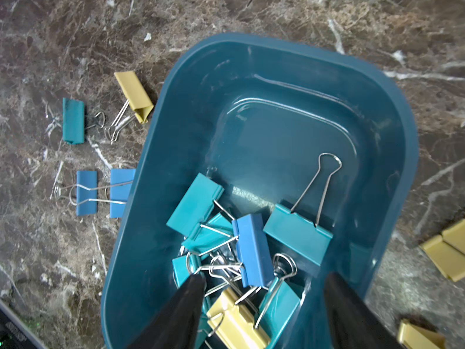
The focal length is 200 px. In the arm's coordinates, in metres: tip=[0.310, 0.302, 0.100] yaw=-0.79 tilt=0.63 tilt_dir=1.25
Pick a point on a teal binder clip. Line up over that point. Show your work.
Teal binder clip: at (301, 234)
Spot straight below the gripper: (287, 249)
Error right in the picture ~ 0.011 m
Error up in the picture ~ 0.011 m
Picture right, in the arm's axes = (cos(yaw), sin(yaw)) = (cos(-0.79), sin(-0.79)) = (0.704, -0.710)
Picture up, in the arm's axes = (-sin(yaw), cos(yaw)) = (0.710, 0.704)
Move = error right * picture right + error up * picture up = 0.011 * (0.704, -0.710) + 0.011 * (0.710, 0.704) = (0.016, 0.000) m
New position = tip + move = (0.310, 0.302) + (0.016, 0.000) = (0.326, 0.302) m
Distance to move = sqrt(0.016**2 + 0.000**2) = 0.016 m
Lined up to begin with (within 0.02 m)? 0.016 < 0.02, so yes
